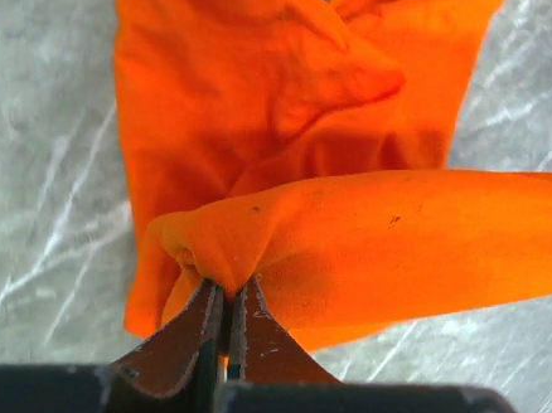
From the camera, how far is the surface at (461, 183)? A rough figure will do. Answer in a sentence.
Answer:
I'd estimate 0.16 m.
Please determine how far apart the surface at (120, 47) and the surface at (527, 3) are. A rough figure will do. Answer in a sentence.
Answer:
The distance is about 0.24 m.
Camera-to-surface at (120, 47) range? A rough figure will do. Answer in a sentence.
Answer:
I'd say 0.19 m.
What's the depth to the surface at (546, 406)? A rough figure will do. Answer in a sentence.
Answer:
It's roughly 0.62 m from the lens.
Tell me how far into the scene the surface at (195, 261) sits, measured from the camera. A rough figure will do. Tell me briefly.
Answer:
Roughly 0.14 m.
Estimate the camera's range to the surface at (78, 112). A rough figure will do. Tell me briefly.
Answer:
Roughly 0.20 m.
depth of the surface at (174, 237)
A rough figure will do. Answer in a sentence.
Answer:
The camera is 0.14 m from the surface at (174, 237).
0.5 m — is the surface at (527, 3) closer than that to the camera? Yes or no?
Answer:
yes
